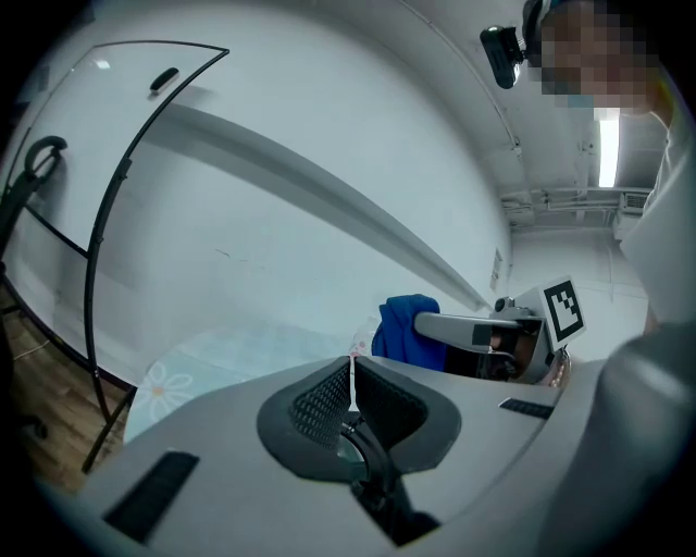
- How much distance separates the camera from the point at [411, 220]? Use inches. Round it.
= 35
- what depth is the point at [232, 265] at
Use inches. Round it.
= 25
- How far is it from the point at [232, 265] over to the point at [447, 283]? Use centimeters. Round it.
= 165
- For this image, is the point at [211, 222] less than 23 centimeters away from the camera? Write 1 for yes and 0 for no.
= 0
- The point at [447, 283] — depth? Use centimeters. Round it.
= 141
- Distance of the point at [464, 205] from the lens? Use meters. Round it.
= 1.21
